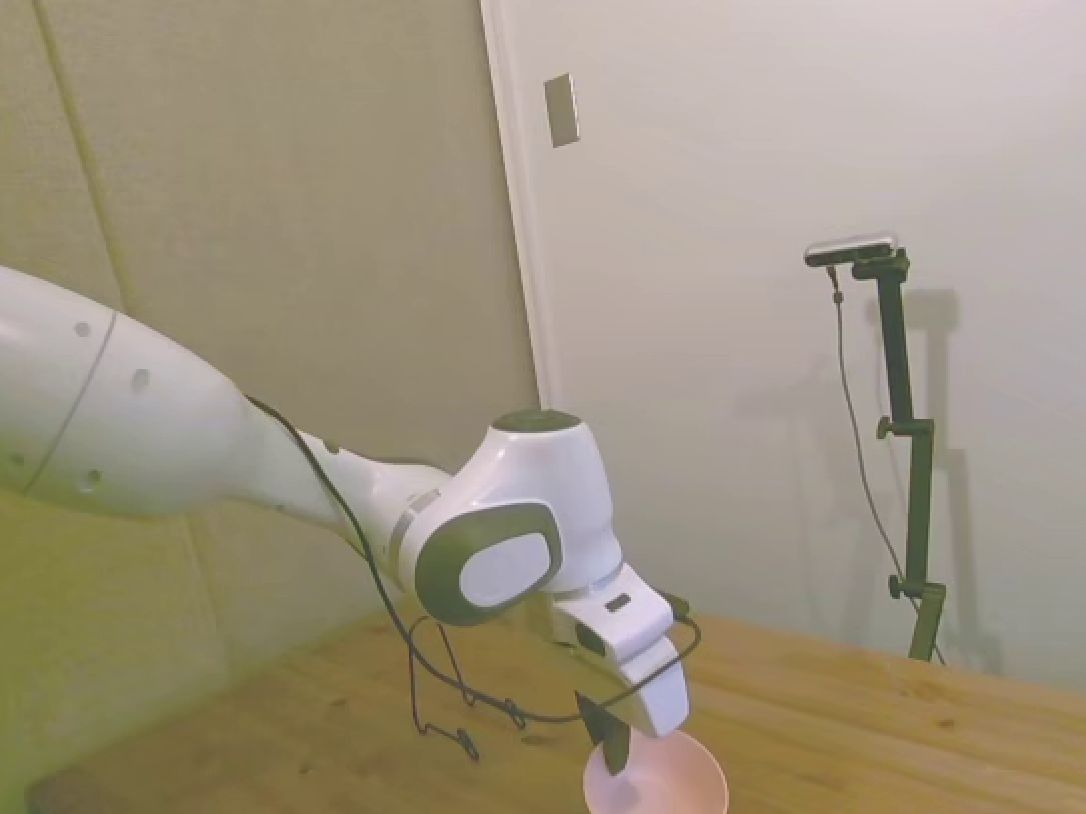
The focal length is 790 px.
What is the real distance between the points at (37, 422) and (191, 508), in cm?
9.6
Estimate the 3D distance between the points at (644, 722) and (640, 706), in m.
0.015
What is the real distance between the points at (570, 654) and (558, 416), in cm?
21.2
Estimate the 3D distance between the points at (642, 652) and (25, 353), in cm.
42.5
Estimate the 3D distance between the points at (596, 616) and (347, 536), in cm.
20.5
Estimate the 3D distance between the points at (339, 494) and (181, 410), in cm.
19.0
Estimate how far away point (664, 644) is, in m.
0.608
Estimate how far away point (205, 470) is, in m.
0.436
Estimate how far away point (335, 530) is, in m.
0.612
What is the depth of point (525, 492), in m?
0.563
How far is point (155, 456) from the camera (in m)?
0.408
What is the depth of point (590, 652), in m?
0.617
